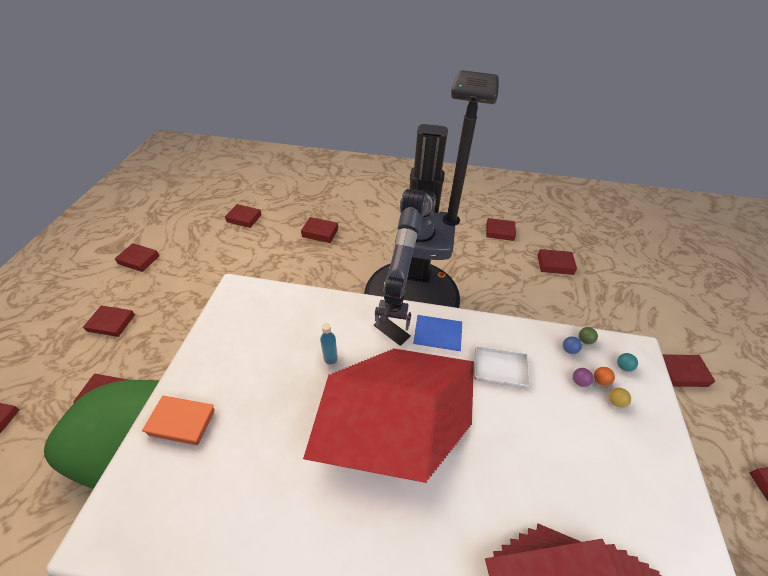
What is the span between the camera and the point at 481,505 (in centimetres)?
123.3

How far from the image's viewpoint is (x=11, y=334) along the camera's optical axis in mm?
2486

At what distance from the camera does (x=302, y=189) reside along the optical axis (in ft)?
11.702

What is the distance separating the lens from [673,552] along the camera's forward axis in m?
1.163

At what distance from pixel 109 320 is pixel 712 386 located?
11.963 ft

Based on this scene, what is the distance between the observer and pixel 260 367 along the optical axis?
1.532 metres

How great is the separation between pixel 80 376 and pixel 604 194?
415.9 centimetres

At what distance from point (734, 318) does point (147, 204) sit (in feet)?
14.636

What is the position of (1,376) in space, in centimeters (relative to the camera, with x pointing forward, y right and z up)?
(229.7, -217.2, -50.2)

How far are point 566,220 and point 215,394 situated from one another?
300.8 centimetres

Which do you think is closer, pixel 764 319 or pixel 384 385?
pixel 384 385

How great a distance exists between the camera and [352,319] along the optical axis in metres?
1.694

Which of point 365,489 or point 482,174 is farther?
point 482,174

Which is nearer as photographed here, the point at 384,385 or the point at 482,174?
the point at 384,385

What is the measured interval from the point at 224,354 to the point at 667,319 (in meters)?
2.742

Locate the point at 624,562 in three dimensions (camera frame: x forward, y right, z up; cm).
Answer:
(110.3, 65.6, -74.8)

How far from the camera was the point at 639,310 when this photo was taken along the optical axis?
273.4cm

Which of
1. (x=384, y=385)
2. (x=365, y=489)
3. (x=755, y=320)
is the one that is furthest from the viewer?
(x=755, y=320)

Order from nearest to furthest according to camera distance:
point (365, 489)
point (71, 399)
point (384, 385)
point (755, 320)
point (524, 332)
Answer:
point (365, 489) → point (384, 385) → point (524, 332) → point (71, 399) → point (755, 320)

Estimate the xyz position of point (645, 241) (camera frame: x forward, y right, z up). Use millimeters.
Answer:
(3210, 2076, 369)

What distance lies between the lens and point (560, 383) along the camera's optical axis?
4.977ft

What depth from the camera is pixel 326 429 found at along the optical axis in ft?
4.160

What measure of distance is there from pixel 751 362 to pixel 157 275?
389.9 cm
